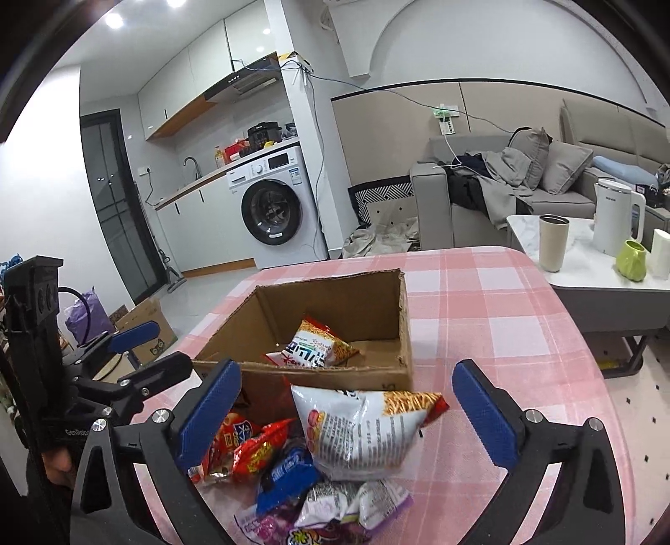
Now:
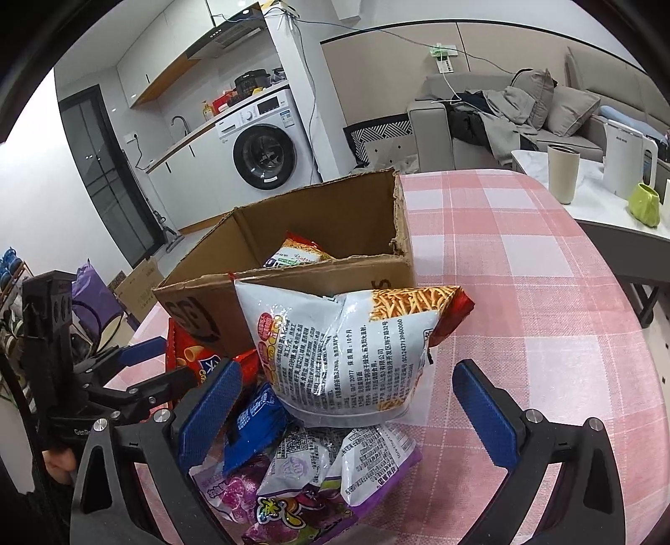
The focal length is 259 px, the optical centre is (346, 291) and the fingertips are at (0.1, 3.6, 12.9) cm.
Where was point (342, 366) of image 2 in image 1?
[363, 443]
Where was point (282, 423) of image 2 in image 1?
[312, 477]
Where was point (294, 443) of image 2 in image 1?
[321, 491]
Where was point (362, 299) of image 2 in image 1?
[377, 400]
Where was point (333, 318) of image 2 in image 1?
[356, 411]
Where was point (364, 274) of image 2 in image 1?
[378, 379]
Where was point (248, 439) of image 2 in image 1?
[281, 488]
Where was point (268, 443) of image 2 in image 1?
[300, 491]
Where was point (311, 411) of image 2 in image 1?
[339, 470]
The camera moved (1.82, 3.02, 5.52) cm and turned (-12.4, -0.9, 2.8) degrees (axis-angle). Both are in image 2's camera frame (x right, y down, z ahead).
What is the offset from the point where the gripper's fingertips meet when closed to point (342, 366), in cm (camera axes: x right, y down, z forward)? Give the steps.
Match in image 1: (363, 443)
Lens distortion: too large to triangulate
Depth by eye ~ 9.9 cm
Right of the camera = (x - centre x) * depth / focal length = (342 - 346) * 9.9 / 259 = -0.2 cm
Down from the camera = (y - centre y) * depth / focal length = (366 - 291) * 9.9 / 259 = 2.9 cm
Offset = (right, down, depth) - fingertips = (-0.2, 2.9, 9.9) - (0.1, 3.6, 12.9) = (-0.3, -0.7, -3.0) cm
If I closed now, would that point be between the fingertips? maybe
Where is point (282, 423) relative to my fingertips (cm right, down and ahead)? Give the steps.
Match in image 1: (312, 477)
Lens distortion: significant, but it mostly cancels in the depth
Without the rotation = (312, 477) rotated by (12.4, 0.9, -2.8) degrees = (327, 403)
Disparity in x = 327 - 282 = 45 px
Pixels from centre = 327 - 346 = -19 px
Depth = (focal length * move right - pixels from centre * move ahead) / disparity = (259 * 1.82 - (-19) * 5.52) / 45 = (471.38 - (-104.88)) / 45 = 576.26 / 45 = 12.8 cm
Right of the camera ~ -3.6 cm
Down from the camera ~ 7.4 cm
Offset = (right, down, depth) - fingertips = (-3.6, 7.4, 12.8) - (0.1, 3.6, 12.9) = (-3.7, 3.8, -0.1) cm
If I closed now, would that point be between the fingertips? no
